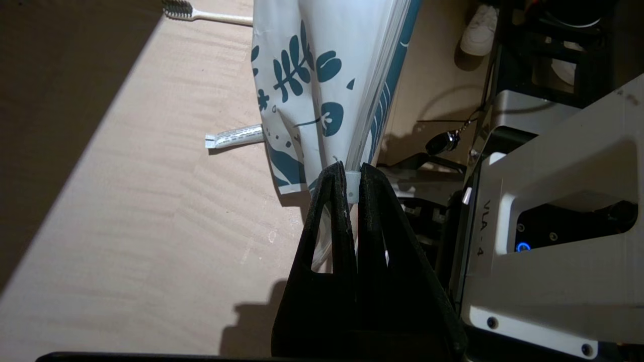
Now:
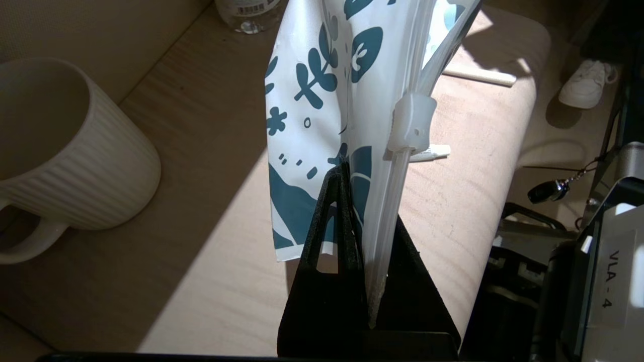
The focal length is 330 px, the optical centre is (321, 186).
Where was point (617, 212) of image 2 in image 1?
[490, 162]
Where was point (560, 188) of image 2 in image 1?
[452, 139]
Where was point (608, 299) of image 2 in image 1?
[481, 248]
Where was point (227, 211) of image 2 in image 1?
[41, 232]
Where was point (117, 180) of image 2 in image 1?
out of view
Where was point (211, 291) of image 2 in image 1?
[24, 333]
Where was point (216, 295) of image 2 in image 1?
[32, 337]
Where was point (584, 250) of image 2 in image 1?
[465, 202]
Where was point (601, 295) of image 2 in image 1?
[476, 244]
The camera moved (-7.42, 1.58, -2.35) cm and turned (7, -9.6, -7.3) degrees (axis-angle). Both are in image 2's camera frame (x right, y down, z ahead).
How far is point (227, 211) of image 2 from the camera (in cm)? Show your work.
Match in image 1: (41, 232)
Lens distortion: small
With the camera's turn undone = (41, 232) rotated by (-7, 9.6, 7.3) degrees = (116, 237)
Parallax in x = 116 - 227 = -111 px
Pixels from centre = 116 - 321 = -205 px
Depth = (focal length * move right - pixels from centre * move ahead) / parallax = (330 * (-7.42) - (-205) * (-2.35)) / (-111) = (-2448.6 - 481.75) / (-111) = -2930.35 / (-111) = 26.4 cm
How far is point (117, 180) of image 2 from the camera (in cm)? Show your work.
Match in image 1: out of view, so can't triangulate
Estimated depth ~ 22.0 cm
